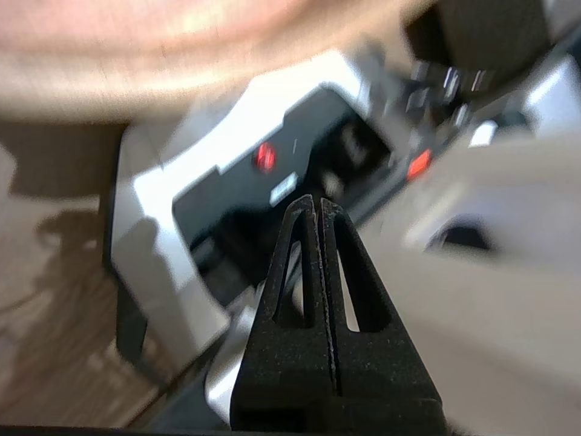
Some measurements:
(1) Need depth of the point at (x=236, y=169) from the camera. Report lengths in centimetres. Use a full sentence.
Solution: The camera is separated from the point at (x=236, y=169) by 50.3 centimetres.
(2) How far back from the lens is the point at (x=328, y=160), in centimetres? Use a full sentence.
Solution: The camera sees the point at (x=328, y=160) at a depth of 60.4 centimetres.
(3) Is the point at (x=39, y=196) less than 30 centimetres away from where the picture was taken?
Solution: no
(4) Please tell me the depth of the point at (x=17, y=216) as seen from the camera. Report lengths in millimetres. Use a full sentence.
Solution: The distance between the lens and the point at (x=17, y=216) is 653 millimetres.
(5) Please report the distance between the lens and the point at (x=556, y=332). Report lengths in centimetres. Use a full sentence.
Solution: Relative to the camera, the point at (x=556, y=332) sits at a depth of 13.0 centimetres.
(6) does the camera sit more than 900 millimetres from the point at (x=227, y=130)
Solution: no
